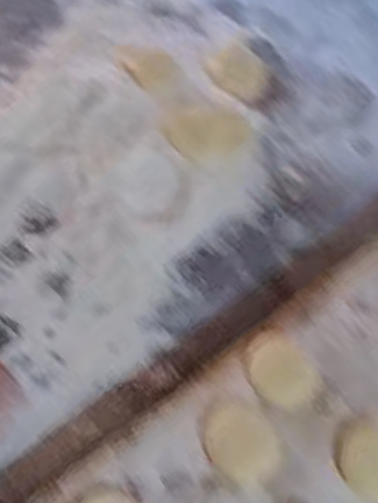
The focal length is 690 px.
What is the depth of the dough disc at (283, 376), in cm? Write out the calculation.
Opposite edges: (252, 342), (310, 402)
Actual size: about 6.0 cm
Apparent size = sqrt((310 - 252)^2 + (402 - 342)^2) = 83 px
Depth = focal length * actual size / apparent size = 690 * 6.0 / 83 = 49.9 cm
